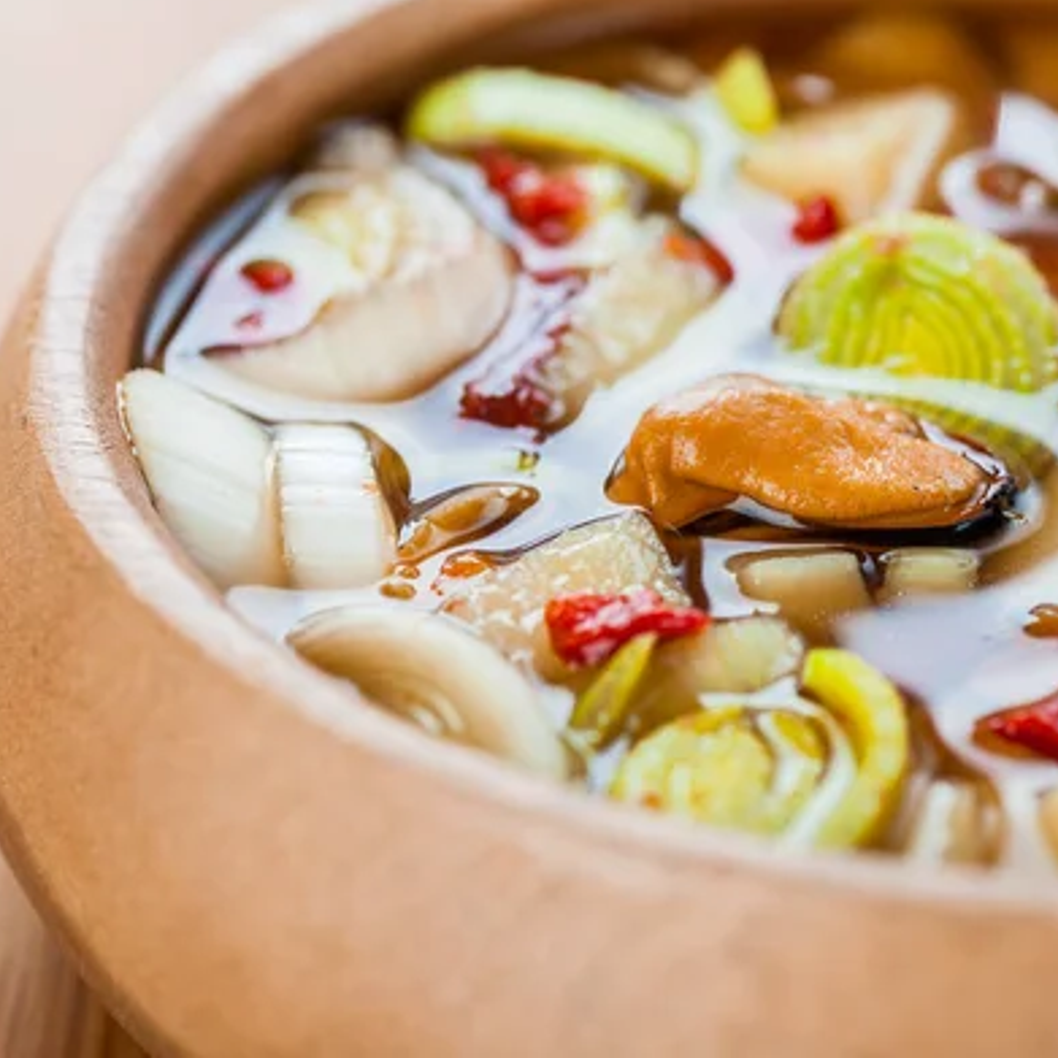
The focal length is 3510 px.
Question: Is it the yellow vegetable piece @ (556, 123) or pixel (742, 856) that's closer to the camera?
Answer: That would be pixel (742, 856).

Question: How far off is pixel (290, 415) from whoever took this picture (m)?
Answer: 0.356 m from the camera.

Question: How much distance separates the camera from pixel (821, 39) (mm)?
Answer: Looks like 416 mm.

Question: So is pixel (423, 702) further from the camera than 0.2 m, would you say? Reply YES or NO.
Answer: YES

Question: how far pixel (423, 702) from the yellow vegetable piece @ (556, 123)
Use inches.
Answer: Somewhere around 4.0 in.

